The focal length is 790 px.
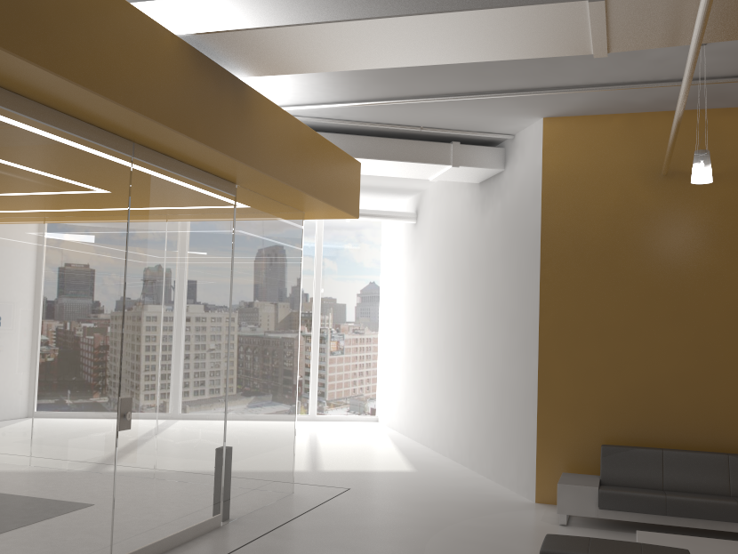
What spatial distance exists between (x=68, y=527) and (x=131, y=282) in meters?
1.83

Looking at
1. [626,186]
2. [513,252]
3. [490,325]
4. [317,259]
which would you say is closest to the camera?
[626,186]

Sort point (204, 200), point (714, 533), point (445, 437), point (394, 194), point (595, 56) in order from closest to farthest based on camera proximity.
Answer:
1. point (595, 56)
2. point (204, 200)
3. point (714, 533)
4. point (445, 437)
5. point (394, 194)

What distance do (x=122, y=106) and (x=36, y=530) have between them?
9.23 feet

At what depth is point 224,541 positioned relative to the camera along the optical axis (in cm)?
693

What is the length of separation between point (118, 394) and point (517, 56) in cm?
397

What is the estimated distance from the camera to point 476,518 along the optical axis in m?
8.16

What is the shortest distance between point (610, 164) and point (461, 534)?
178 inches

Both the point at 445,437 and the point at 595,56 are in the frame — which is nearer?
the point at 595,56

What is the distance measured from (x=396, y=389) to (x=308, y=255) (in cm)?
350

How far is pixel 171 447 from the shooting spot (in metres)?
6.61

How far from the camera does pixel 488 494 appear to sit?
372 inches

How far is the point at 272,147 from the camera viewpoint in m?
7.30

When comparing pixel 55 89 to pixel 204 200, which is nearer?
pixel 55 89

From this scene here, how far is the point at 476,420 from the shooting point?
36.4 ft

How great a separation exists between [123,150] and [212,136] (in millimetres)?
708

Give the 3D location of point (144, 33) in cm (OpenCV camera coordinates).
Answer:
(-152, -165, 533)

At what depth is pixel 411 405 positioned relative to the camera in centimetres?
1441

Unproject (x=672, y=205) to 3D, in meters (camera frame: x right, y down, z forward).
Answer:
(3.39, -0.79, 8.89)

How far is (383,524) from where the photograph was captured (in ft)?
25.5

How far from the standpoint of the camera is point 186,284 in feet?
22.4

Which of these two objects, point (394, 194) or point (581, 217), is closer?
point (581, 217)

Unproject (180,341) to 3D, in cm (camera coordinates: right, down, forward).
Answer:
(-162, 55, 675)
